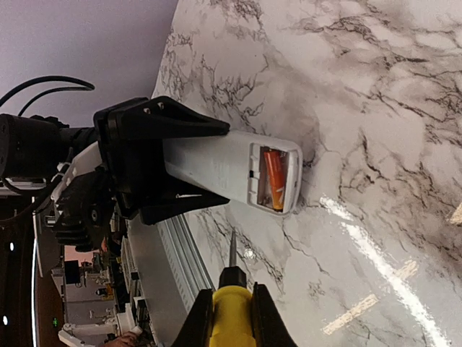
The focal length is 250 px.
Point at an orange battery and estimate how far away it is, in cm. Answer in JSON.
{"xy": [271, 155], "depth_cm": 16.1}
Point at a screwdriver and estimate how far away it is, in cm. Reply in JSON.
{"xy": [232, 330], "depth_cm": 7.2}
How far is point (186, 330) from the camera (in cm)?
6.5
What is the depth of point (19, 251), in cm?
393.5
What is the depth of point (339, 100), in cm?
14.8
